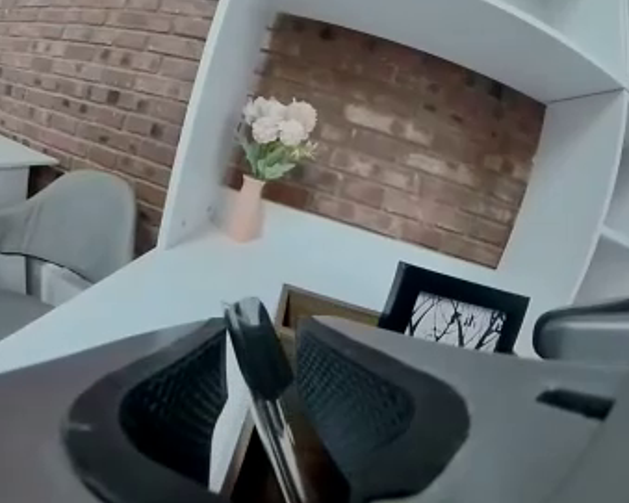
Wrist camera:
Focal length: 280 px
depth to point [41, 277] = 69.8 cm
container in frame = yes
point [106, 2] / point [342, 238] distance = 96.3 cm
